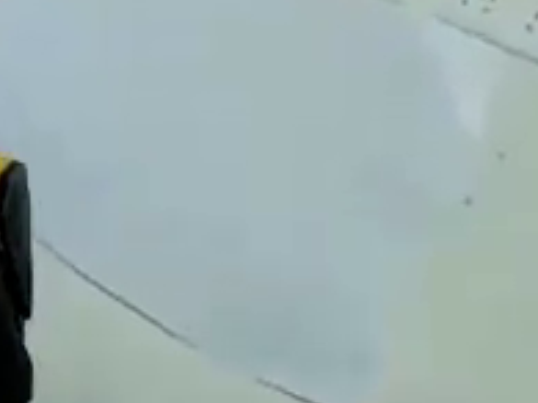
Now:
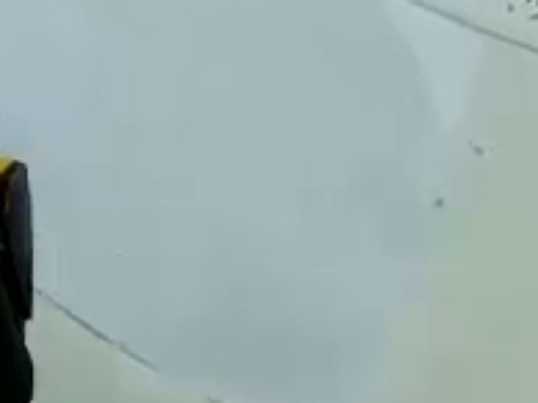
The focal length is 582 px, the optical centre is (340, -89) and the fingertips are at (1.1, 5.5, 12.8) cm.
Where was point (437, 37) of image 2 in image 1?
[460, 53]
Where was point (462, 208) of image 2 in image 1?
[481, 209]
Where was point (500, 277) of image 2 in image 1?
[515, 273]
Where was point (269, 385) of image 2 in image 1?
[302, 363]
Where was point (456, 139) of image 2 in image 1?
[474, 147]
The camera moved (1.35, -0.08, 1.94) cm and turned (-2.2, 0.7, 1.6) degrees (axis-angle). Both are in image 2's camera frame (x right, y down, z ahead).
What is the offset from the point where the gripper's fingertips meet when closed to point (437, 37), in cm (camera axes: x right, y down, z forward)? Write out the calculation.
Same point in image 1: (460, 53)
Lens distortion: too large to triangulate
Depth by eye ≈ 28.3 cm
Right of the camera ≈ 4.8 cm
Down from the camera ≈ 6.3 cm
From the fingertips = (right, down, depth) − fingertips = (4.8, 6.3, 28.3) − (1.1, 5.5, 12.8) = (3.7, 0.8, 15.5) cm
Between the fingers? no
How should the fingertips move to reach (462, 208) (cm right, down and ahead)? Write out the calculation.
Same point in image 1: (481, 209)
Lens distortion: too large to triangulate
Depth by eye ≈ 19.9 cm
Right of the camera ≈ 4.7 cm
Down from the camera ≈ 11.4 cm
From the fingertips = (right, down, depth) − fingertips = (4.7, 11.4, 19.9) − (1.1, 5.5, 12.8) = (3.6, 5.9, 7.1) cm
Between the fingers? no
